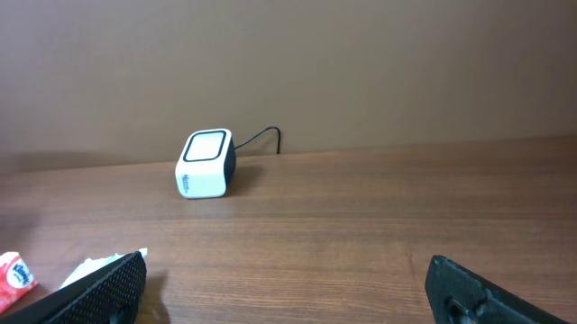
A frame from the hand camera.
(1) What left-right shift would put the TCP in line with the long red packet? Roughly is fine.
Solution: I'd say 32 cm left.
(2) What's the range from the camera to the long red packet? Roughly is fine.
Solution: That's 35 cm.
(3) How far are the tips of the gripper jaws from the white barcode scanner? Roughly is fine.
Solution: Approximately 43 cm.
